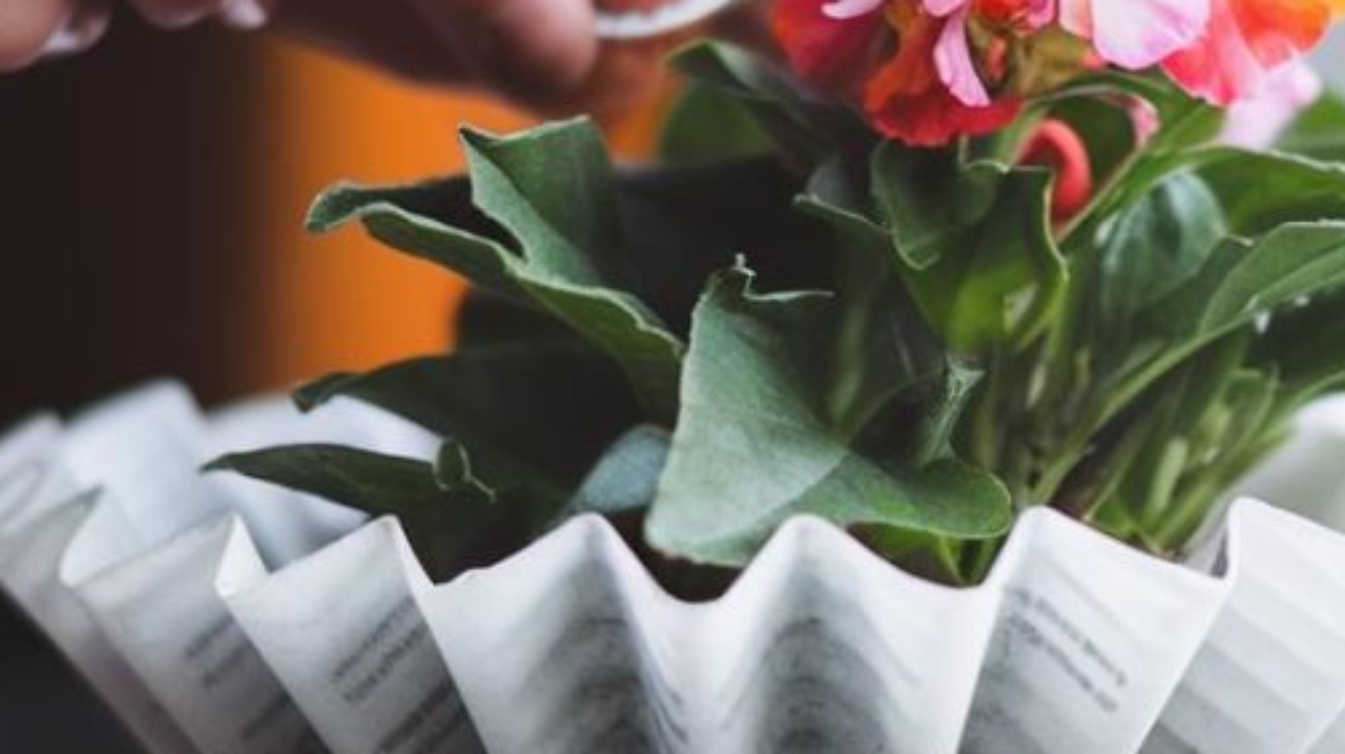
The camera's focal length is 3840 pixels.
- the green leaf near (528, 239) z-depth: 38.5 cm.
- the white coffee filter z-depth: 36.6 cm.
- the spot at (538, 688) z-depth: 37.0 cm.
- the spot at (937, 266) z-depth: 39.4 cm.
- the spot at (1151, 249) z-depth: 41.5 cm.
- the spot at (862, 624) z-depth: 36.0 cm.
